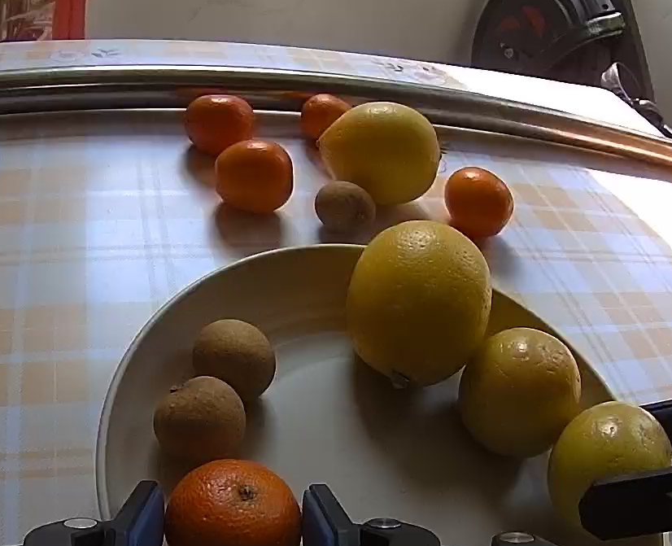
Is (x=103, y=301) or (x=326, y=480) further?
(x=103, y=301)

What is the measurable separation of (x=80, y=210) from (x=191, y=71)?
0.419 feet

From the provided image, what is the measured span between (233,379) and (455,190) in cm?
18.5

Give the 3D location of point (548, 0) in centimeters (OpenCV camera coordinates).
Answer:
(50.2, -62.5, 123.3)

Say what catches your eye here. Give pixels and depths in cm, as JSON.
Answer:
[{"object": "plate", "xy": [307, 299], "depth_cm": 23.8}, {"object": "tangerine", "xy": [233, 525], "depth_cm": 13.0}]

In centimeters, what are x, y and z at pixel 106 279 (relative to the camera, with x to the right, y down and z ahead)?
(-9.4, 0.2, 24.0)

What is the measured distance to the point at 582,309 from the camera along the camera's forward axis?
31.3 cm

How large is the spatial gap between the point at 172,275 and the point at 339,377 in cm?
8.4

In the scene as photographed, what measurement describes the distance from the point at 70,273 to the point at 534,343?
0.184 m

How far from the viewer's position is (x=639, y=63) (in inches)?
41.47

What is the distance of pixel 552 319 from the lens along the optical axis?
11.74 inches

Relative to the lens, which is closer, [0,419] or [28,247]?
[0,419]

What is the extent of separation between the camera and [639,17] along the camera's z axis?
127.7 centimetres

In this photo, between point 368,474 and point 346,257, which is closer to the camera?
point 368,474

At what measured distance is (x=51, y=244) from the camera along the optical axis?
0.247m

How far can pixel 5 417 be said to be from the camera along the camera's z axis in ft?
0.587

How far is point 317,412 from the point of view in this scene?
0.696 ft

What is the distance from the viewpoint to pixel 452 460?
0.692 ft
